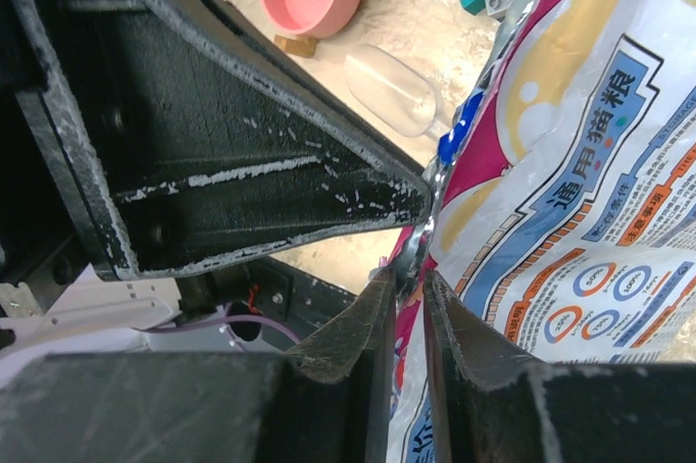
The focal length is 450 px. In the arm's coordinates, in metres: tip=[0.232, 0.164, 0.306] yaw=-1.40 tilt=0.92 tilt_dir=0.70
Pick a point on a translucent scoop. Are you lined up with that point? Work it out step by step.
Translucent scoop: at (389, 88)
Going straight down, the gripper lands at: (405, 303)
Gap right in the picture ≈ -0.202 m
Gap up in the picture ≈ 0.153 m
Picture right, in the arm's axes = (cos(yaw), sin(yaw)) = (cos(-1.40), sin(-1.40)) = (0.170, -0.985)
Picture up, in the arm's axes = (-sin(yaw), cos(yaw)) = (0.985, 0.170)
Move = gap right · picture right + gap up · picture up = -0.202 · (0.170, -0.985) + 0.153 · (0.985, 0.170) = (0.116, 0.225) m
Goal = tip + move = (0.232, 0.164) + (0.116, 0.225) = (0.348, 0.389) m
Distance to move = √(0.116² + 0.225²) = 0.253 m
Lined up (within 0.02 m)? 0.253 ≥ 0.02, so no
